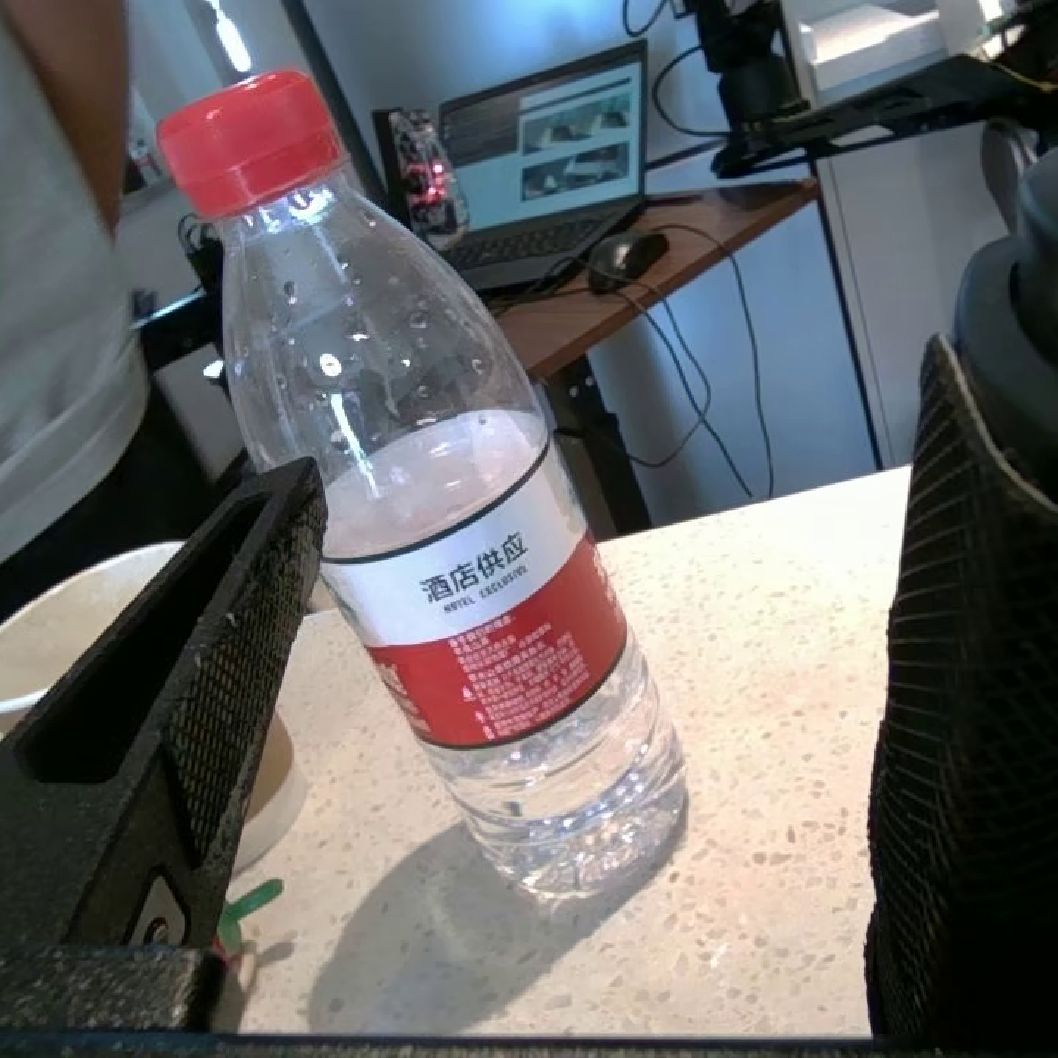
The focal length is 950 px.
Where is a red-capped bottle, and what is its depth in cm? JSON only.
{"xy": [429, 498], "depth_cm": 20.1}
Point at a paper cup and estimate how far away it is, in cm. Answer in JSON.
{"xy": [50, 647], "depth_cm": 30.4}
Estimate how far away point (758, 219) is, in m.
0.981
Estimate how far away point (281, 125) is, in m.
0.178
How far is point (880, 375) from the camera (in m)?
1.602
